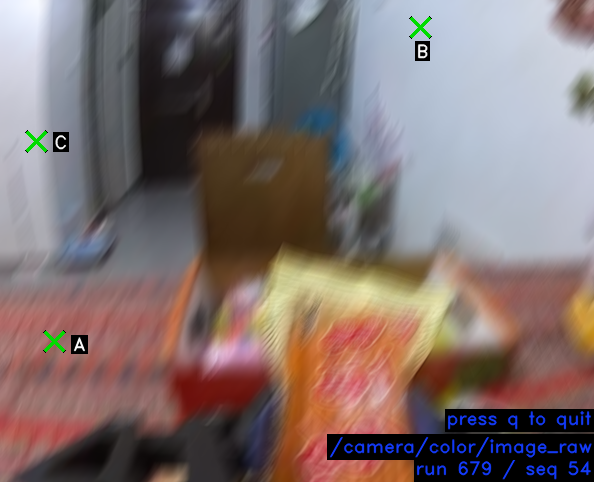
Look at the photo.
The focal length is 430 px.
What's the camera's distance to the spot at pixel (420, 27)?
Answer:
Approx. 1.663 metres.
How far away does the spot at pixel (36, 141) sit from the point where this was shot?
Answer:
Approx. 2.279 metres.
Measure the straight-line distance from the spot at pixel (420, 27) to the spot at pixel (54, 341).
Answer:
Approx. 1.790 metres.
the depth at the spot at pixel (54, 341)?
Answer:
Approx. 0.477 metres.
